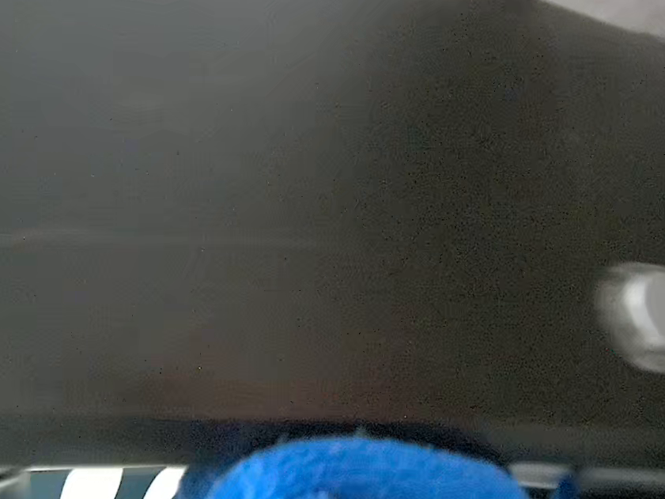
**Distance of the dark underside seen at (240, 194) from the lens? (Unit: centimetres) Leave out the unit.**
8.2

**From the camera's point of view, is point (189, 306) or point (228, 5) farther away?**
point (228, 5)

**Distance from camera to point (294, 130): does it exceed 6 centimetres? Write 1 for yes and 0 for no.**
1

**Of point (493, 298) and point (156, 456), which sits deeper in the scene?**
point (493, 298)

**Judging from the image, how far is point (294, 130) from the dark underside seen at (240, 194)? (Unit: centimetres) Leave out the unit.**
1.5

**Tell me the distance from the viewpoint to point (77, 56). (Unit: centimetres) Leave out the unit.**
8.7

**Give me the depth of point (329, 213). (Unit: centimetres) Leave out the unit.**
8.6

